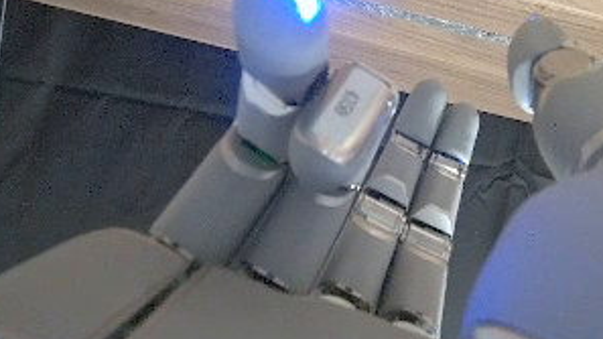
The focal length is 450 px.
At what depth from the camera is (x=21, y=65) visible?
2.380 ft

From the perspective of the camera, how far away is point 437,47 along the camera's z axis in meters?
0.45

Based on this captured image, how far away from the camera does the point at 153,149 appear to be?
0.71 m

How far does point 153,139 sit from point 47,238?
0.21 metres

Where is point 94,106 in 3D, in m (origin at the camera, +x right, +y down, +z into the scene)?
(-0.294, -0.083, 0.715)

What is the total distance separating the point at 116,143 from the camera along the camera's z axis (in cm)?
71.2

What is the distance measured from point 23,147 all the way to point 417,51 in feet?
1.93

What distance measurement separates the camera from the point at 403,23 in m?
0.41

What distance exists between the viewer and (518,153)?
634 mm

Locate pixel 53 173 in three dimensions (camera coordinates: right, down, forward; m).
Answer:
(-0.354, 0.008, 0.724)

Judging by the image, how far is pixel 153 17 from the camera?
0.60m

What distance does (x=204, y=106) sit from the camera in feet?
2.28

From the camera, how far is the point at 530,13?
32.6 cm

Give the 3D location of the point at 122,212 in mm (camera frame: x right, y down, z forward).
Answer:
(-257, 60, 713)
